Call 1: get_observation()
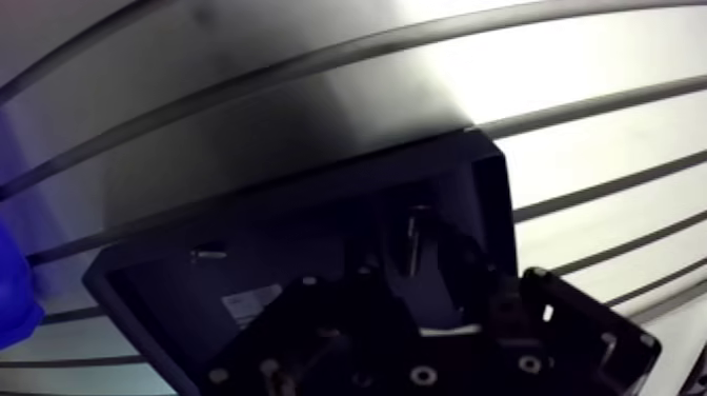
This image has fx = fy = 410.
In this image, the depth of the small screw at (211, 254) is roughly 0.189 m.
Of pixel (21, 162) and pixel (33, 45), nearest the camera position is pixel (33, 45).
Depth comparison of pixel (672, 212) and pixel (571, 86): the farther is pixel (672, 212).
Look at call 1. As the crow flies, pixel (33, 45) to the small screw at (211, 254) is 0.143 m.
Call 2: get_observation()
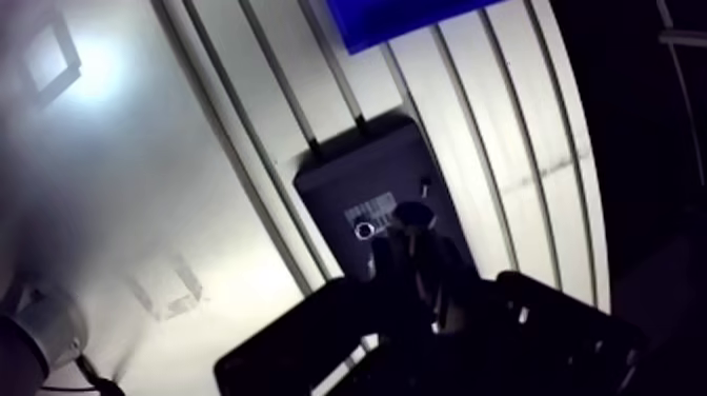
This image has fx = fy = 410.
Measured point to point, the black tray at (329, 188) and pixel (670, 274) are 1.189 m apart.
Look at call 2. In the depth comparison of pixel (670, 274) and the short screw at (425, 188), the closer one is the short screw at (425, 188).
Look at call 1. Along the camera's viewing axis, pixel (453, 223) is 0.190 m out.
